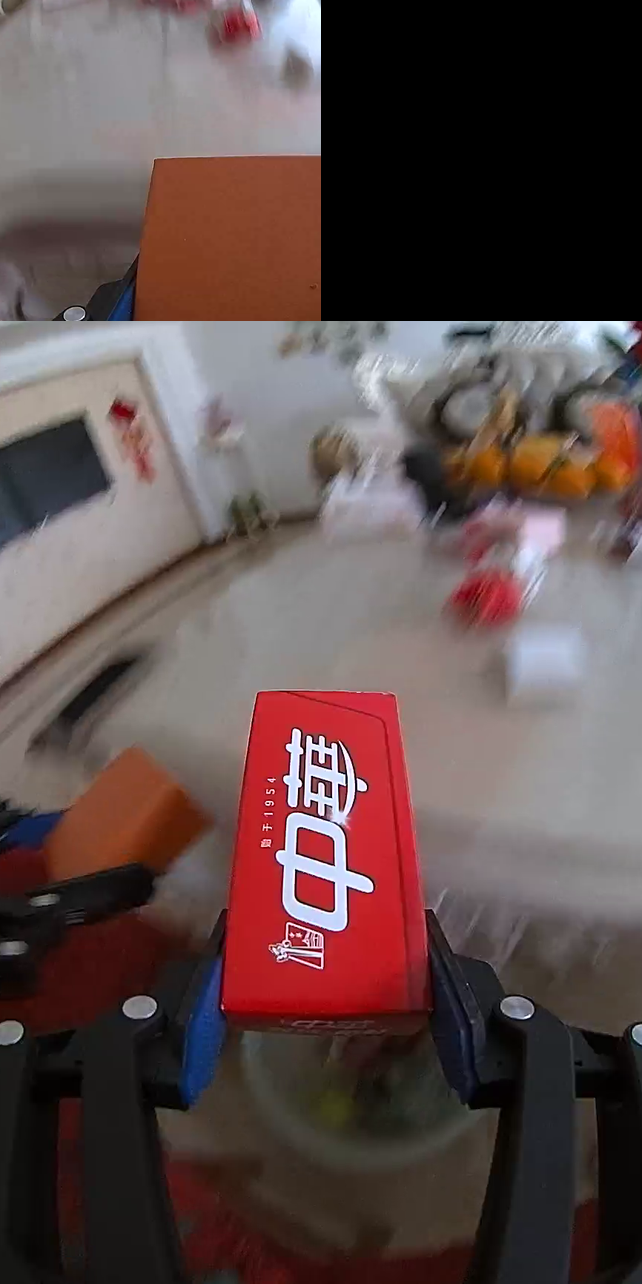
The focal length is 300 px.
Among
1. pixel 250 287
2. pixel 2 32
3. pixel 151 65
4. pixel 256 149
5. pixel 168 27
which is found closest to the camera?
pixel 250 287

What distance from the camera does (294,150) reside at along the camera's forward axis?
201mm

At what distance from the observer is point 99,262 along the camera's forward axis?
0.18 meters

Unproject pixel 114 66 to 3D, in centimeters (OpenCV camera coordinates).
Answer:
(-5.1, -9.7, 30.9)

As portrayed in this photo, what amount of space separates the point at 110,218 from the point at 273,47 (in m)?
0.28

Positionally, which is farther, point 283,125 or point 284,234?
point 283,125

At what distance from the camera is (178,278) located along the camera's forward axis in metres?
0.09

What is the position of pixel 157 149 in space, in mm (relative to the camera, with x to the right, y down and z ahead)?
(-2, -8, 210)

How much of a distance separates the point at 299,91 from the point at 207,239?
8.73 inches

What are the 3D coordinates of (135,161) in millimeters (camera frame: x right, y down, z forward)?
(-17, 1, 203)

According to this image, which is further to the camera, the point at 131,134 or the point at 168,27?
the point at 168,27

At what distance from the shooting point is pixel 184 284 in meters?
0.09

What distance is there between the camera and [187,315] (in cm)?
8.0

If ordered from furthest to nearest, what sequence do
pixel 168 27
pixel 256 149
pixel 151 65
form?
pixel 168 27 > pixel 151 65 > pixel 256 149

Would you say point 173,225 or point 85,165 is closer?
point 173,225

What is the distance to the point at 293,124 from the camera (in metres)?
0.22

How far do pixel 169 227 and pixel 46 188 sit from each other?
0.13 m

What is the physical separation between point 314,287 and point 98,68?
29.3 centimetres

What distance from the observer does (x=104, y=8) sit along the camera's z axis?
492 mm

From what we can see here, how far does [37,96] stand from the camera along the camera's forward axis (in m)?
0.28

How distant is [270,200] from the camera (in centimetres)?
9.6
